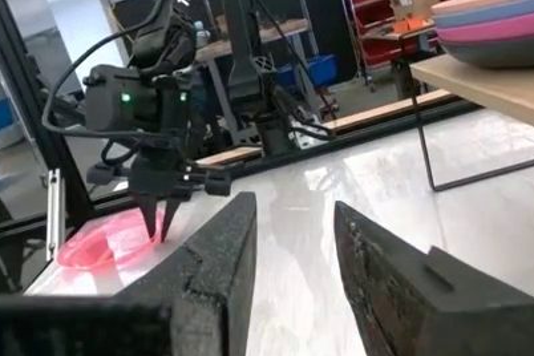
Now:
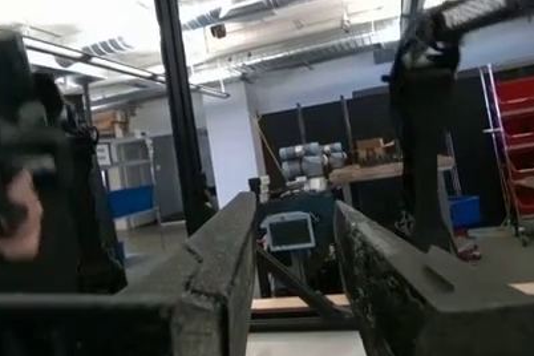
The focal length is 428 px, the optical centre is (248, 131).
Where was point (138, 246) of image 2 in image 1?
[10, 166]
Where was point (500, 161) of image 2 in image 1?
[349, 19]
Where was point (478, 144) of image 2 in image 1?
[330, 5]
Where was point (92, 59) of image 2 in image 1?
out of view
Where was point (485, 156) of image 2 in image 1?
[337, 16]
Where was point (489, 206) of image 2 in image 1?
[343, 63]
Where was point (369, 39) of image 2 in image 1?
out of view
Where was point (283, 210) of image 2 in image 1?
hidden
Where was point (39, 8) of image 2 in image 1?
out of view
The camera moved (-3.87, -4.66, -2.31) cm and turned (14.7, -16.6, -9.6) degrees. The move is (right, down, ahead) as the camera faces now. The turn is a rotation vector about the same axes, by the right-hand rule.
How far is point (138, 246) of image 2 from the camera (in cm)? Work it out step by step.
In image 1: (10, 166)
Lens distortion: small
Without the rotation = (10, 166) rotated by (-14.7, 16.6, 9.6) degrees = (136, 243)
Shift in y = 243 - 246 = -3 px, too small to triangulate
Depth ≈ 391.1 cm
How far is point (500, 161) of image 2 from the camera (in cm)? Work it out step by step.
In image 1: (349, 19)
Lens distortion: small
Without the rotation = (349, 19) rotated by (-14.7, 16.6, 9.6) degrees = (499, 156)
Shift in y = 156 - 161 = -5 px, too small to triangulate
Depth ≈ 325.0 cm
